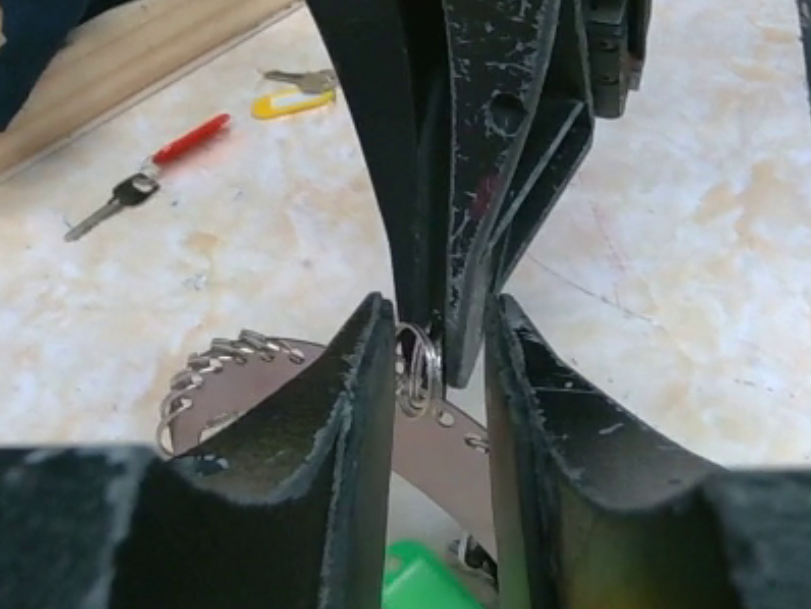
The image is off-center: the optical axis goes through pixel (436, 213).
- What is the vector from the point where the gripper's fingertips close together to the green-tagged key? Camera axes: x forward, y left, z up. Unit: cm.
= (8.4, 0.3, -9.6)
